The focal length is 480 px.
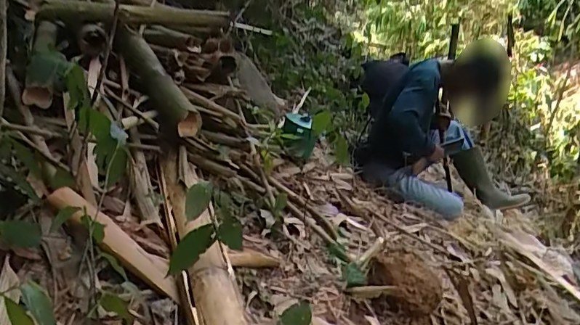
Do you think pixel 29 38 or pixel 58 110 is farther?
pixel 29 38

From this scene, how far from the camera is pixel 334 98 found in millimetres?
2788

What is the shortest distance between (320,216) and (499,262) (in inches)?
22.23

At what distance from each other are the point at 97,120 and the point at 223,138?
567mm

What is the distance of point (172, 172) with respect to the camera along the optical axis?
3.811 feet

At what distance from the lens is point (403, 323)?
961mm

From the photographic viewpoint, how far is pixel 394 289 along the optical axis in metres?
0.944

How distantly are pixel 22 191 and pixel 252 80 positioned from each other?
1.011m

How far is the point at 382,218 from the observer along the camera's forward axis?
146.9 cm

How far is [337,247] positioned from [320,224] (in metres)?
0.103

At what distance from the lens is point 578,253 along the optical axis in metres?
2.047

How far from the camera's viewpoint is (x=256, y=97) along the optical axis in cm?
177.3

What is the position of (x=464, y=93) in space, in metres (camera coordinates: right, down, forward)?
(0.775, -0.304, 2.142)

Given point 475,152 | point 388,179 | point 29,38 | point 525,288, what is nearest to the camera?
point 525,288

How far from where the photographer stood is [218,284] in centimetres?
82.2

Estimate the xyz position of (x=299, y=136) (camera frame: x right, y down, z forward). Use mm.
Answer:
(31, -82, 1536)

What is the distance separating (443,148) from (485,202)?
1.370 ft

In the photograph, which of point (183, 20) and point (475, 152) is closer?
point (183, 20)

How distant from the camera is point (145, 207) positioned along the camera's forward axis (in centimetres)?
97.2

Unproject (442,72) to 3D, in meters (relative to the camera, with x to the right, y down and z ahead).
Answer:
(0.548, -0.326, 1.740)

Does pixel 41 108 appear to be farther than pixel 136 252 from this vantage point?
Yes

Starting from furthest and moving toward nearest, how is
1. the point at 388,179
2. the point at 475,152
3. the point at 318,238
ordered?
the point at 475,152
the point at 388,179
the point at 318,238

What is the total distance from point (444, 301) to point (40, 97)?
43.46 inches
